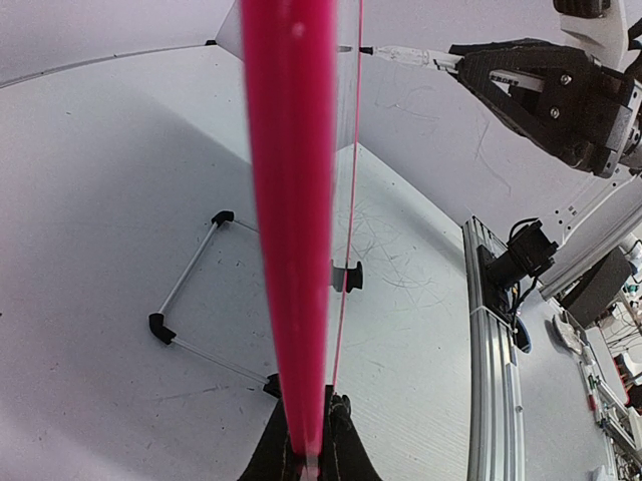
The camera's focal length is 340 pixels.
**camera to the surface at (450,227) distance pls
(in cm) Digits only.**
68.5

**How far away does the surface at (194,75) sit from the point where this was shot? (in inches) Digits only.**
21.1

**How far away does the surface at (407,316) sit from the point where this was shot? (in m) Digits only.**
0.410

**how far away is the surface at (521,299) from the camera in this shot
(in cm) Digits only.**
55.6

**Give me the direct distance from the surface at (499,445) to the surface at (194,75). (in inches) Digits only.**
28.6

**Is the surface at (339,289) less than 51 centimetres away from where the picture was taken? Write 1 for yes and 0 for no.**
1

